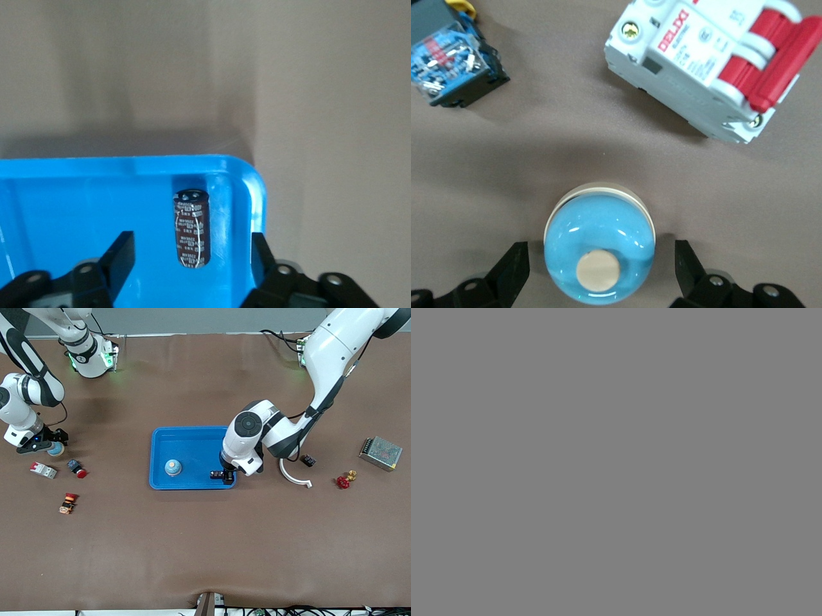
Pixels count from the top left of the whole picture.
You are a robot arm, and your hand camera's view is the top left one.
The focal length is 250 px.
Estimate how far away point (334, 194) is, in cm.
22.4
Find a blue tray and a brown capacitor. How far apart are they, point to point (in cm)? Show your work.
Blue tray: at (97, 167), depth ≈ 18.2 cm
Brown capacitor: at (191, 231), depth ≈ 19.9 cm
Difference in the image plane ≈ 8.6 cm
Depth difference = 19.9 - 18.2 = 1.7 cm
Straight-line distance = √(difference in the image plane² + depth difference²) = √(8.6² + 1.7²) = 8.8 cm
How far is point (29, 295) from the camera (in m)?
0.093
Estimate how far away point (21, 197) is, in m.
0.221
